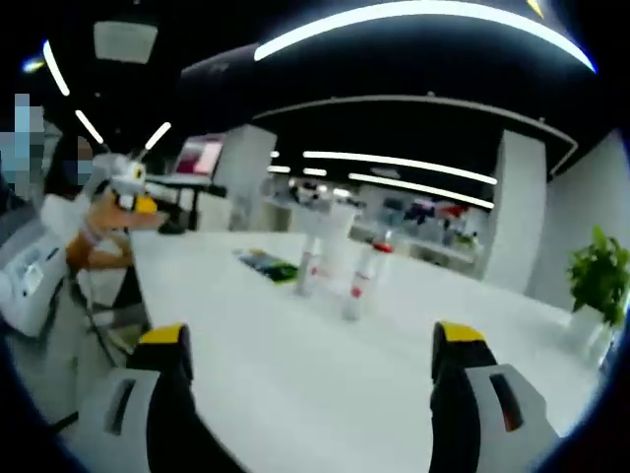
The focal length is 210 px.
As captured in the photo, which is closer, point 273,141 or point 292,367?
point 292,367

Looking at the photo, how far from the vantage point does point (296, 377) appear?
0.638ft

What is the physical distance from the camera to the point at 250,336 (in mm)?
251

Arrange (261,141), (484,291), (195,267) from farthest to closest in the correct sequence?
(261,141) → (484,291) → (195,267)

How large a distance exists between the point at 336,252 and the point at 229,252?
0.316m

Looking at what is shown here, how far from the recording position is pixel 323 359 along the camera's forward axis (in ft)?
0.774

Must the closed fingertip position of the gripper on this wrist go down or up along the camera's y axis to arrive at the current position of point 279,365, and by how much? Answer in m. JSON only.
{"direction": "down", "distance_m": 0.096}

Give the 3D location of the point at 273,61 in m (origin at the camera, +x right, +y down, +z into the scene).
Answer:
(-0.576, -2.579, 2.264)

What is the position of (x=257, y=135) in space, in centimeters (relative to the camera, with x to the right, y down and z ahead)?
(-130.7, -239.7, 448.5)

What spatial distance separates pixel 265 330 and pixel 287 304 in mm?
97

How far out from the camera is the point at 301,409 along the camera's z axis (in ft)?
0.494

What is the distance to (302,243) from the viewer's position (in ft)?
2.951

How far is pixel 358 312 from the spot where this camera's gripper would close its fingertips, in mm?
228

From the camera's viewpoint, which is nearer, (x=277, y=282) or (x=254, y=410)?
(x=254, y=410)

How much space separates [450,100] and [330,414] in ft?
9.648

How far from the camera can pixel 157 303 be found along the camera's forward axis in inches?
9.65

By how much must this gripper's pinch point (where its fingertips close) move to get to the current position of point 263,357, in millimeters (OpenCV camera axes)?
(-70, 91, 90)

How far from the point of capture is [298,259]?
654 millimetres

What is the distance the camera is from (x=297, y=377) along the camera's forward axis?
19.5 cm

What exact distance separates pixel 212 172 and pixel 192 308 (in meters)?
0.768

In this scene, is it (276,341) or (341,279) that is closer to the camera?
(276,341)

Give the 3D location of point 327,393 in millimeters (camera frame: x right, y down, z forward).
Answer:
(16, 168, 177)

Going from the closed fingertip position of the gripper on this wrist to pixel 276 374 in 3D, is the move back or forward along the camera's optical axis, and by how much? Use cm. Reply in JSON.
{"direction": "forward", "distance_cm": 6.5}

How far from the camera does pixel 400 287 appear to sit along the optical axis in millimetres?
572

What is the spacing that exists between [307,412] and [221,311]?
20.0 cm

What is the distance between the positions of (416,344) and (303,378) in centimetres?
21.0

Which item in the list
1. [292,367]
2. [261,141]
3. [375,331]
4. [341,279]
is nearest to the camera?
[292,367]
